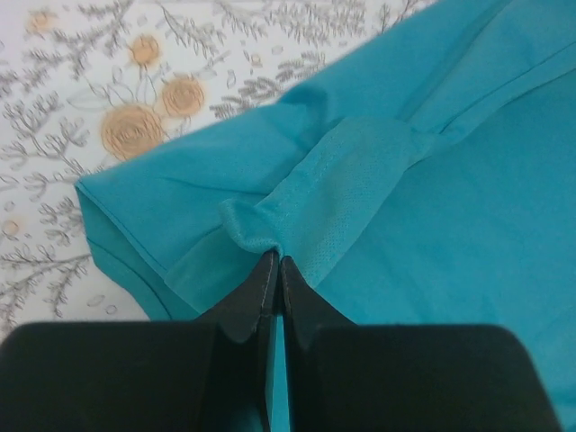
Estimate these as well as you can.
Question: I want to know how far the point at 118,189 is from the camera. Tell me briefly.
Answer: Maybe 19.8 cm.

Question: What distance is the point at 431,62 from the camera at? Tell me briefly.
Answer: It's 23.1 cm away.

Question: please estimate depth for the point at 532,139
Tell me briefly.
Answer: Approximately 25.8 cm.

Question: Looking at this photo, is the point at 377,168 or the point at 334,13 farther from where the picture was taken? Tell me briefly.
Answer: The farther one is the point at 334,13.

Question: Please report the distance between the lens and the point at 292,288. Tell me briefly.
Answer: 10.3 cm.

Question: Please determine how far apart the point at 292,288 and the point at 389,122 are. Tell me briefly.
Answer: Close to 14.4 cm.

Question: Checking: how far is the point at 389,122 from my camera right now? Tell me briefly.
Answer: It's 20.9 cm away.

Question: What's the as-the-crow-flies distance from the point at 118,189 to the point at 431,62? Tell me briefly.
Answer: Just about 21.3 cm.

